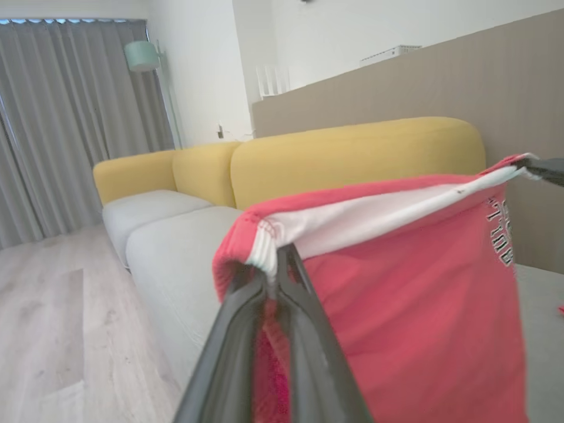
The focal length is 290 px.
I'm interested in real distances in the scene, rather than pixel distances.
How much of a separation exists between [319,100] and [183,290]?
41.04 inches

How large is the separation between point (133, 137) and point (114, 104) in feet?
1.243

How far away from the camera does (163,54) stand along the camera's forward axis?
9.502ft

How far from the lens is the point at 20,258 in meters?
2.248

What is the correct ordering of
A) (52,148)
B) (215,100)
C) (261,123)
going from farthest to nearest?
(52,148) → (215,100) → (261,123)

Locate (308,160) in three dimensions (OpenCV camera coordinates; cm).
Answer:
(9.4, -18.3, 104.3)

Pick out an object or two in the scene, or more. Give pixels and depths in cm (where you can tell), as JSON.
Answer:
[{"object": "beige panel wall", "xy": [420, 77], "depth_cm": 95.9}, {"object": "mustard-yellow backrest", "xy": [356, 158], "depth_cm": 87.1}, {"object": "pale wood floor", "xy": [9, 328], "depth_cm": 124.2}, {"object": "red fabric garment", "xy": [409, 305]}, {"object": "mint-shaded floor lamp", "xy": [141, 55], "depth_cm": 265.5}]

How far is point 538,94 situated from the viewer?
722mm

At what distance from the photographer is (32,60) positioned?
2571mm

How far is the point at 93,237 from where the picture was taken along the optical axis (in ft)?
8.352

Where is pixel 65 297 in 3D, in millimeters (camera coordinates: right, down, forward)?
(-1188, 472, 1479)

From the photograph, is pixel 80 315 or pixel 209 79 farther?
pixel 209 79

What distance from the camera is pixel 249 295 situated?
0.255ft

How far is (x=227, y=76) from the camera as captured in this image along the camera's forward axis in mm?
1959

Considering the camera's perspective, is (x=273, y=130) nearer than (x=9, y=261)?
Yes

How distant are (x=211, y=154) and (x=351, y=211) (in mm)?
1726

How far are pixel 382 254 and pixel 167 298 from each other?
72.7cm

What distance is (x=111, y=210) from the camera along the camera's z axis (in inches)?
77.30
